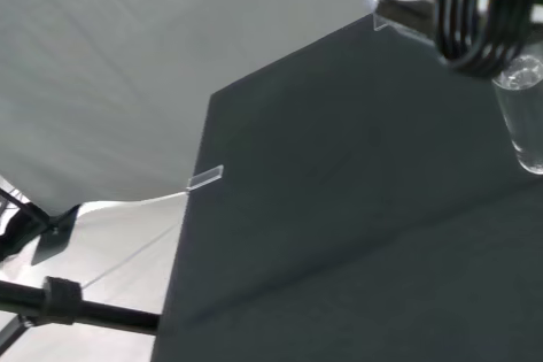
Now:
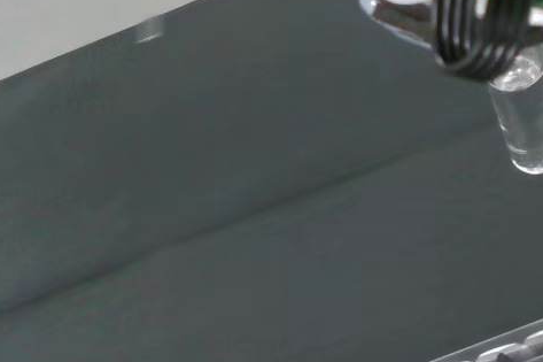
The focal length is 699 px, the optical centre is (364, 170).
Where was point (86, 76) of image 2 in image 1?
[311, 74]
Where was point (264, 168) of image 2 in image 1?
[499, 155]
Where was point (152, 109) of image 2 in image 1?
[377, 102]
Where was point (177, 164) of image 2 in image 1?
[408, 154]
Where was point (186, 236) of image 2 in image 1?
[425, 223]
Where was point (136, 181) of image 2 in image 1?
[369, 171]
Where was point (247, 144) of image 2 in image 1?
[478, 131]
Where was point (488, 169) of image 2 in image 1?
out of view
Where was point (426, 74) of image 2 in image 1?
out of view
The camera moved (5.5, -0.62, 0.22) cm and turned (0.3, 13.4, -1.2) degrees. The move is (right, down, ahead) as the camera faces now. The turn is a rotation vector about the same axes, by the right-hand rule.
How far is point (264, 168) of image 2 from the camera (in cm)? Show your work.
Same point in image 1: (499, 155)
Lens distortion: small
Corrected for the turn = (499, 155) rotated by (-0.3, -13.4, 1.2) degrees = (334, 160)
Disparity in x = 334 - 264 = 70 px
Pixels from centre = 334 - 364 = -30 px
Depth = (focal length × move right - pixels from centre × move ahead) / disparity = (699 × 5.5 - (-30) × 0.22) / 70 = (3844.5 - (-6.6)) / 70 = 3851.1 / 70 = 55.0 cm
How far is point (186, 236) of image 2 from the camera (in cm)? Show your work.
Same point in image 1: (425, 223)
Lens distortion: small
Corrected for the turn = (425, 223) rotated by (-0.3, -13.4, 1.2) degrees = (259, 227)
Disparity in x = 259 - 186 = 73 px
Pixels from centre = 259 - 364 = -105 px
Depth = (focal length × move right - pixels from centre × move ahead) / disparity = (699 × 5.5 - (-105) × 0.22) / 73 = (3844.5 - (-23.1)) / 73 = 3867.6 / 73 = 53.0 cm
